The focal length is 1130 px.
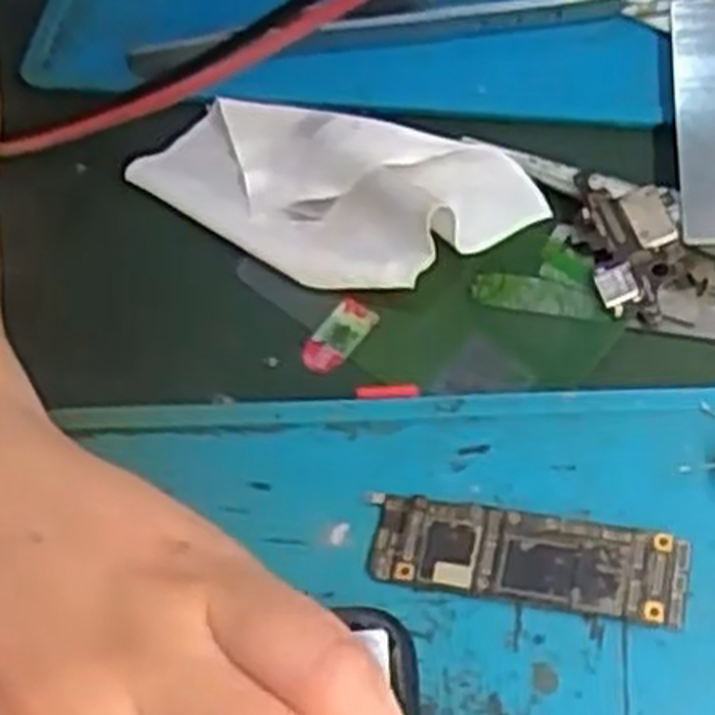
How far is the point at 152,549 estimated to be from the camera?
197mm

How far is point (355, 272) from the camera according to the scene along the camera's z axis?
268 millimetres

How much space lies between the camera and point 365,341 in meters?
0.266

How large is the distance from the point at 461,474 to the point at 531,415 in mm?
21

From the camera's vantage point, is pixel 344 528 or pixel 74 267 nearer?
pixel 344 528

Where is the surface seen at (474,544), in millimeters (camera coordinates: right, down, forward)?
(24, 39, 228)

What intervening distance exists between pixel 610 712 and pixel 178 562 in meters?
0.087

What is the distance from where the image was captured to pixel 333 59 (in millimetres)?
312

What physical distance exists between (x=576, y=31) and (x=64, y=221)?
14.0 cm

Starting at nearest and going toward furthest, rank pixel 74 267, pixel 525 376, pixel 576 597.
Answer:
pixel 576 597 < pixel 525 376 < pixel 74 267

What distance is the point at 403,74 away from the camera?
309 mm

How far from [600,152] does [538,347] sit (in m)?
0.062

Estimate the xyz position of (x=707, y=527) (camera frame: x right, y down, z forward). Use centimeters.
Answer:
(7.2, 3.5, 22.3)

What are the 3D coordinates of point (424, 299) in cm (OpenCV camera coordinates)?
(1.6, -1.3, 26.5)

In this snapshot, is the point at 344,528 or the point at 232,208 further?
the point at 232,208

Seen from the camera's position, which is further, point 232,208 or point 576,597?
point 232,208

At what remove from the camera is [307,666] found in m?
0.174

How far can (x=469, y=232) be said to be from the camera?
27.1 centimetres

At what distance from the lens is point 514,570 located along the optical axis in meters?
0.224

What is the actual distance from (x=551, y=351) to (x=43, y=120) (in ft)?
0.482

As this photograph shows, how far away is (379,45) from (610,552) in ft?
0.509

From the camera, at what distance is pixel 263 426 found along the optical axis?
255 mm

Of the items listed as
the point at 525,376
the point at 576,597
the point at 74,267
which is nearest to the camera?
the point at 576,597
